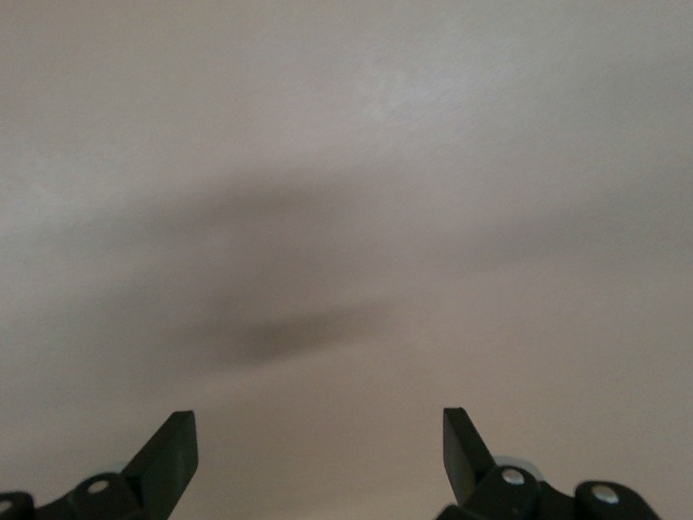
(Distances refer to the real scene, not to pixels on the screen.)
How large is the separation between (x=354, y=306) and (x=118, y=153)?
203 millimetres

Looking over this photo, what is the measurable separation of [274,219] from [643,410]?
0.35 m

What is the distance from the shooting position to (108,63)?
0.28 meters

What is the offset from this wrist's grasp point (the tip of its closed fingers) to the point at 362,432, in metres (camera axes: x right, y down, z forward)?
(0.022, 0.085, 0.190)

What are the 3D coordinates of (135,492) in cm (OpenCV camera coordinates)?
(-5.6, 6.1, 10.9)

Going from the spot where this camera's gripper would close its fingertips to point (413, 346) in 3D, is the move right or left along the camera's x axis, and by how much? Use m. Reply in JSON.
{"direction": "right", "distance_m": 0.062}

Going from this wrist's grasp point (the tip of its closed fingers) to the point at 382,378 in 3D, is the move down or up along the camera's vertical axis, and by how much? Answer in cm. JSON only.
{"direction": "down", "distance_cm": 3.6}

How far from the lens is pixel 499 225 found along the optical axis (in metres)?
0.31

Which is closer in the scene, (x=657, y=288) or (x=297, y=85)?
(x=297, y=85)

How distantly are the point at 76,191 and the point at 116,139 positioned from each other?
0.162 feet

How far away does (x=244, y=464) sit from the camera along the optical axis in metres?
0.36

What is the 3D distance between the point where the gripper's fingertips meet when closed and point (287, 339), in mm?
172

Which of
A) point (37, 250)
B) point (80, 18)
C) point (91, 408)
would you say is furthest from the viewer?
point (91, 408)

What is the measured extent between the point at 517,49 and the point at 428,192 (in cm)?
11.1

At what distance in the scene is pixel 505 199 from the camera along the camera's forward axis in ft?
1.00

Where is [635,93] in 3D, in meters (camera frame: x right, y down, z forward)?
(0.200, -0.117, 0.289)

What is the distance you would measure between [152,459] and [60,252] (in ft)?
0.86

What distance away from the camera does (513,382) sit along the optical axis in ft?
1.13

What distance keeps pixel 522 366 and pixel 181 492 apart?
0.932ft

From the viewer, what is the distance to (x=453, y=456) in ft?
0.44

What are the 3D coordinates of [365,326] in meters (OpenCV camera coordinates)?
(0.013, 0.051, 0.330)

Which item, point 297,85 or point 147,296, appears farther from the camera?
point 147,296

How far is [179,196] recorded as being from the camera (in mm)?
302

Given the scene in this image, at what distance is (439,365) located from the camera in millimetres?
339

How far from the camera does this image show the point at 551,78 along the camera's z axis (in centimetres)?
28.6

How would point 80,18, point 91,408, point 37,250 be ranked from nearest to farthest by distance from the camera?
point 80,18
point 37,250
point 91,408

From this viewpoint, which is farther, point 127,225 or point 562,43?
point 127,225
